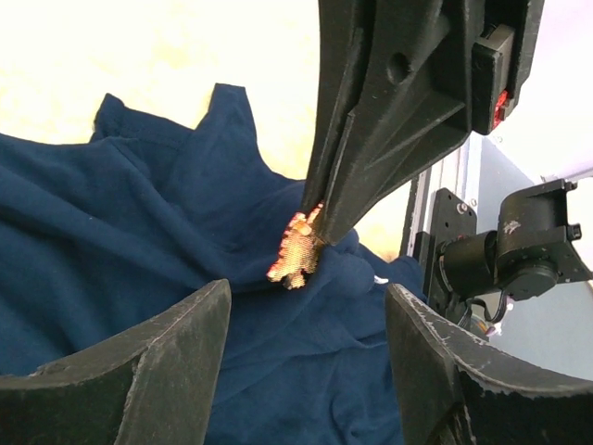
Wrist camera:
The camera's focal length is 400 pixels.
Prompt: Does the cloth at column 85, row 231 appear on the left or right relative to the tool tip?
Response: left

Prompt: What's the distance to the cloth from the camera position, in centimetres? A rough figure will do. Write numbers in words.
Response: twenty-one centimetres

